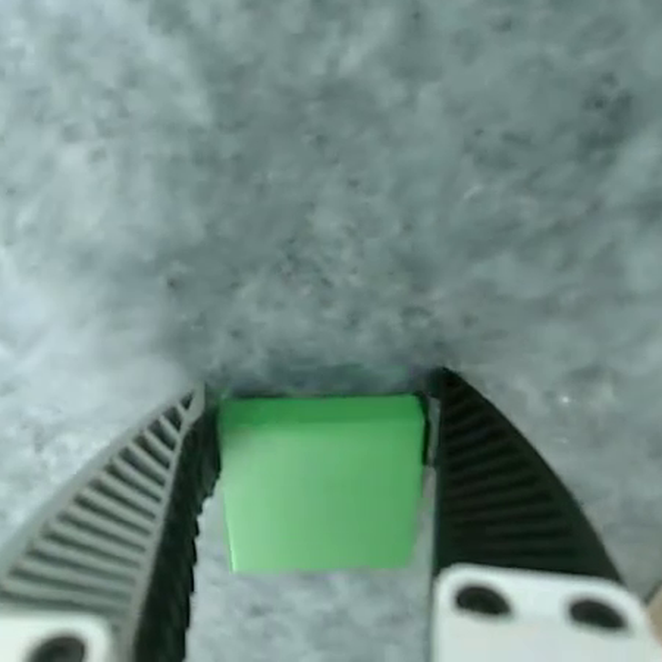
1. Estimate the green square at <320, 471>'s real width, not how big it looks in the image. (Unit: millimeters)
33
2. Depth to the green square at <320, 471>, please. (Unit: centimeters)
10.9
